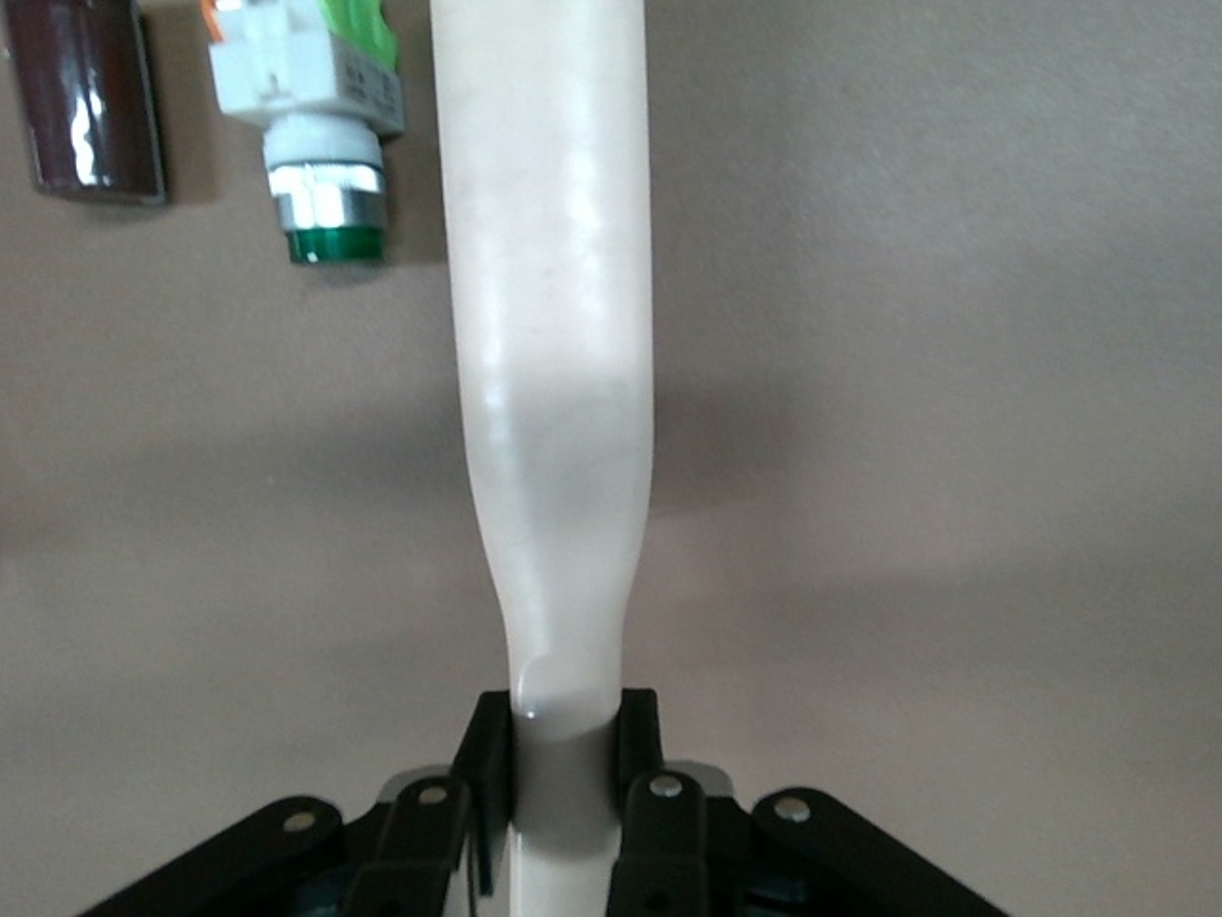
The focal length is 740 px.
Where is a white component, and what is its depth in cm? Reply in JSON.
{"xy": [541, 77], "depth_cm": 12.9}
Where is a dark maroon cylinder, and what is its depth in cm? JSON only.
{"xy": [79, 48], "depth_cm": 18.1}
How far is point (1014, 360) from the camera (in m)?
0.18
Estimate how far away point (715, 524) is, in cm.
20.2
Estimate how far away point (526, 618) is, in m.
0.15
